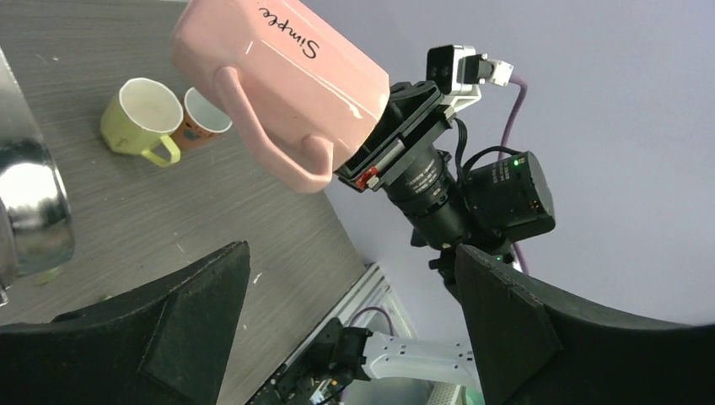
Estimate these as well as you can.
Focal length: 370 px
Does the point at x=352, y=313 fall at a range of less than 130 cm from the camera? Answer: Yes
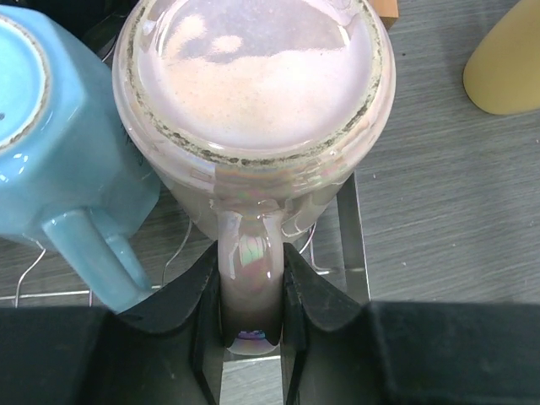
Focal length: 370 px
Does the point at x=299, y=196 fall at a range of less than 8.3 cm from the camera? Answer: No
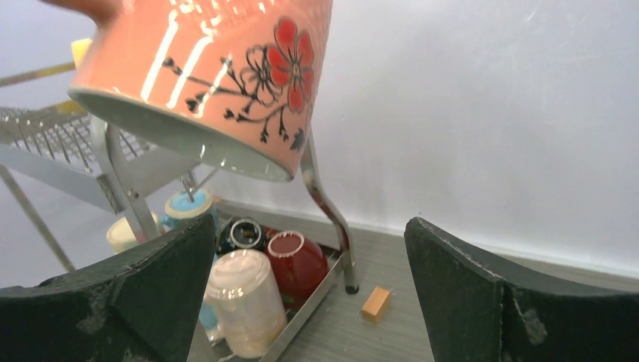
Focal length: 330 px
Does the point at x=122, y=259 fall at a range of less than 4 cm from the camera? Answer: No
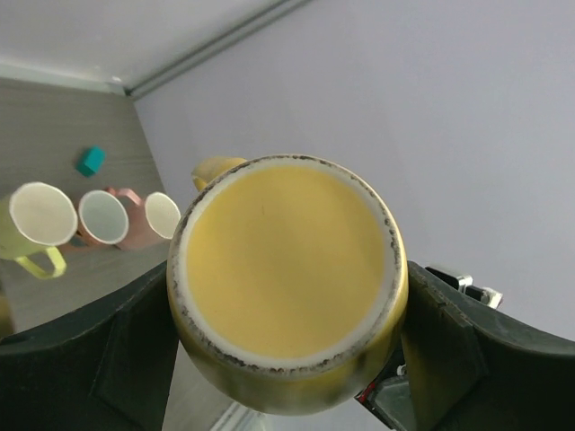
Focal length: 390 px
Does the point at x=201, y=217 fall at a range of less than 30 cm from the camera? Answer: Yes
